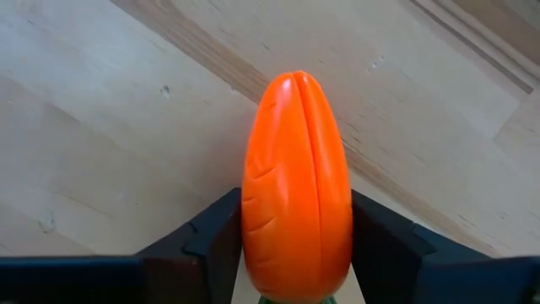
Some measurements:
| the point at (141, 85) depth estimate (cm) | 10 |
| depth of the orange carrot at (295, 194) (cm) | 8 |
| distance the point at (231, 281) to the orange carrot at (295, 194) (cm) | 3 |
| the point at (231, 281) observed depth (cm) | 8 |
| viewer distance to the point at (233, 24) (cm) | 10 |
| the point at (388, 96) z distance from camera (cm) | 10 |
| the point at (427, 131) z-depth (cm) | 11 |
